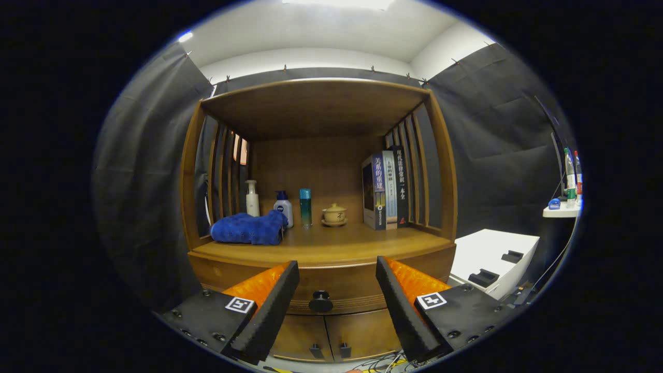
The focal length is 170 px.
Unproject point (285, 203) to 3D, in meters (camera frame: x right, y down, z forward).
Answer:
(-0.168, 0.039, 0.543)

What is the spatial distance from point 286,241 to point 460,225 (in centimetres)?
124.1

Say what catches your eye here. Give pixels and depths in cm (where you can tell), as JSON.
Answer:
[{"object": "blue cap", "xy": [281, 196], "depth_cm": 54.7}, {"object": "white box", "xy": [494, 259]}, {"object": "drawer", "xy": [321, 295], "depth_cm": 23.0}, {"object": "slim teal bottle", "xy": [305, 207], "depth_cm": 55.1}, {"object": "wooden cabinet", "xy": [445, 176], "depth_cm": 29.5}, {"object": "saucer", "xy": [334, 224], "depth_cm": 54.9}]

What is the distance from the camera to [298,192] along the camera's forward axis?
0.62 metres

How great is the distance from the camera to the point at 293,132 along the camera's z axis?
558mm

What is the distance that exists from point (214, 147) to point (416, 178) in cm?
55.8

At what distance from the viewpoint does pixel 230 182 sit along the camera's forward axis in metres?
0.45

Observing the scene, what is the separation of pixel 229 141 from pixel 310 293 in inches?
20.46

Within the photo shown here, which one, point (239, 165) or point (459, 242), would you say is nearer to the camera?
point (239, 165)

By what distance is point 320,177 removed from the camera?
2.076 feet

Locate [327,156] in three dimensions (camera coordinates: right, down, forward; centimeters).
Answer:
(-3.4, -16.2, 63.7)

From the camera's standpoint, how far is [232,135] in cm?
44.2

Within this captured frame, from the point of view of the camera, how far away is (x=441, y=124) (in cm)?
28.0

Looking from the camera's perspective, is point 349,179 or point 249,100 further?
point 349,179

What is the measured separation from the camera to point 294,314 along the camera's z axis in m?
0.23

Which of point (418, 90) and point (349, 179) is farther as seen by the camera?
point (349, 179)

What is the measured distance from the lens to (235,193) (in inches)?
19.15

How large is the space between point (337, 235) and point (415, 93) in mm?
464
